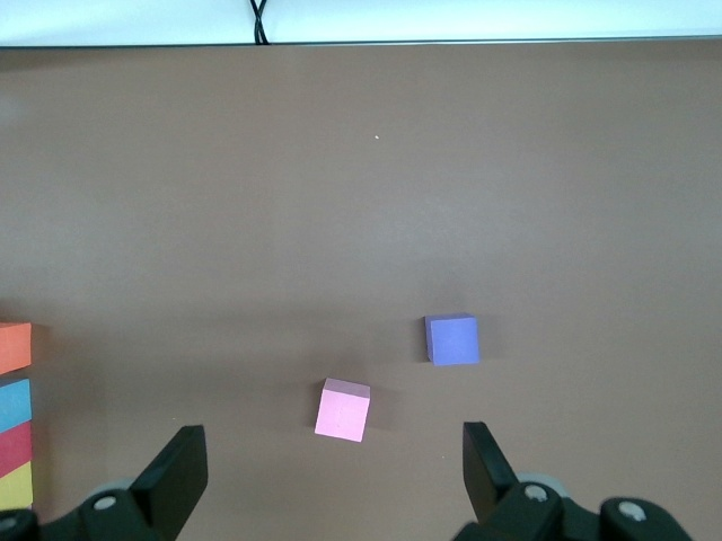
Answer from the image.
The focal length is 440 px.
Q1. Check whether the blue block at pixel x=452, y=335 measures more than 6 in from side to side.
A1. No

Q2. For a two-finger grasp, how wide is the pink block at pixel x=344, y=399? [inches]
A2. About 2.4 in

Q3. I'd like the distance from the camera to the pink block at pixel x=344, y=399. [inches]
A3. About 22.5 in

